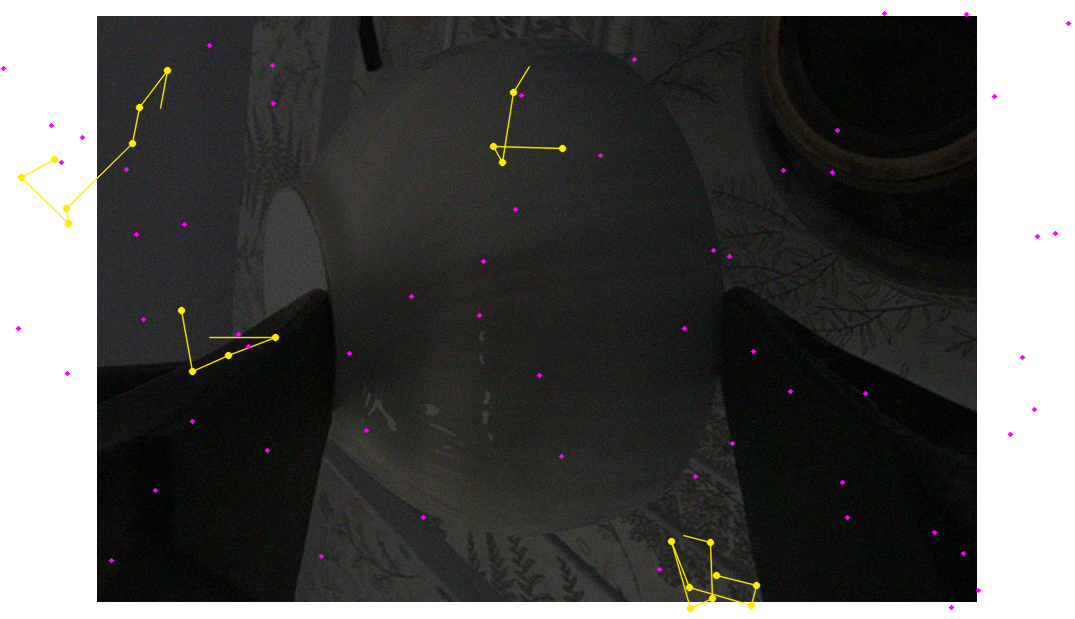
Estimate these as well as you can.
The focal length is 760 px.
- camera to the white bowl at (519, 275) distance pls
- Approx. 0.134 metres
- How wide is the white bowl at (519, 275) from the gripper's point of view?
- Approx. 0.080 metres
